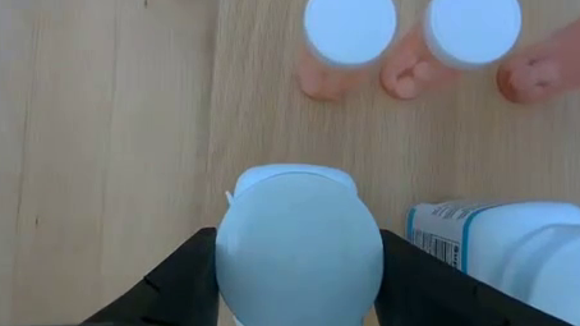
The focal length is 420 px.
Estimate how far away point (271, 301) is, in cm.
9.3
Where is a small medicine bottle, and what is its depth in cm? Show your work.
Location: (465, 32)
Edges: (431, 0), (463, 71)
Span in the image = sqrt((463 - 431)**2 + (71 - 0)**2) = 78 px
Physical span ~ 2.3 cm
Distance from the camera = focal length * physical span / span in the image = 420 * 2.3 / 78 = 12.4 cm
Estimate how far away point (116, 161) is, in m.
0.22
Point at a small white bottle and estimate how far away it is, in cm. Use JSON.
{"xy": [576, 267], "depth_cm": 9.7}
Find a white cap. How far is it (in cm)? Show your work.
Location: (349, 9)
Edges: (304, 20), (395, 20)
Span in the image = 395 - 304 = 91 px
Physical span ~ 2.6 cm
Distance from the camera = focal length * physical span / span in the image = 420 * 2.6 / 91 = 12.0 cm
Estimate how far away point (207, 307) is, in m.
0.09
